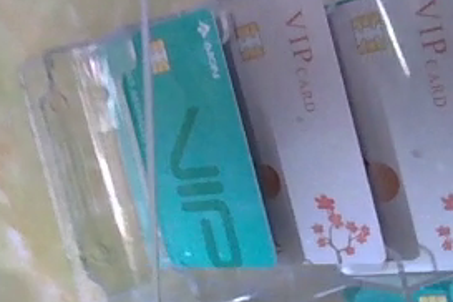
Left or right: which way does the teal-green credit card at pixel (209, 199) travel to reach the white VIP card at pixel (282, 55) in this shot? Right
To head to the teal-green credit card at pixel (209, 199), should the white VIP card at pixel (282, 55) move down or up in the image? Down
